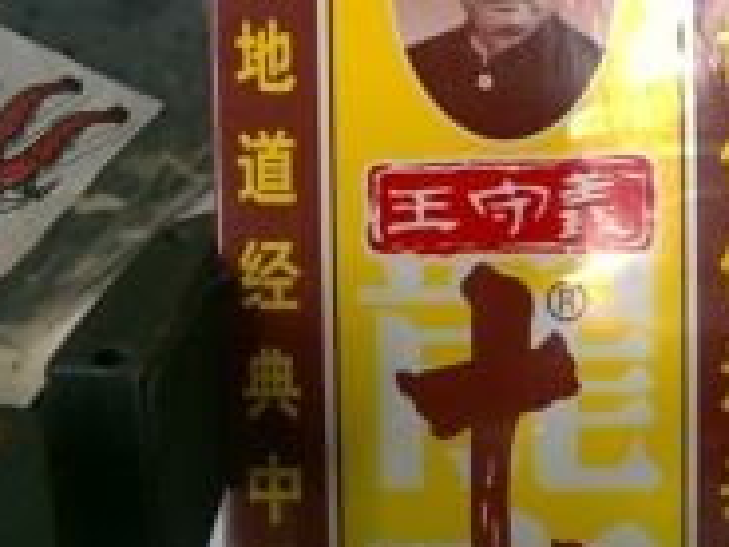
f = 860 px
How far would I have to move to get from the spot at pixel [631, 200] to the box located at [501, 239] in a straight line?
12 millimeters

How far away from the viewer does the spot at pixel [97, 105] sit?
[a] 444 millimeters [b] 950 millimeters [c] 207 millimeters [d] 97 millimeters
[c]

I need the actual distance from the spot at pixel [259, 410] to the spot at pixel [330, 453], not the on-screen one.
8 millimeters

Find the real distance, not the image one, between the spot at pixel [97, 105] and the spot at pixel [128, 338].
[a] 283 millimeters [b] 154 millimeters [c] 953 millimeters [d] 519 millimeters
[b]

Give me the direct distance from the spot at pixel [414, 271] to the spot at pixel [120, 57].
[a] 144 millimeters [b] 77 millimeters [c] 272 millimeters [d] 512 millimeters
[a]

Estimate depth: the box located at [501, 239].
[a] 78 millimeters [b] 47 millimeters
[a]

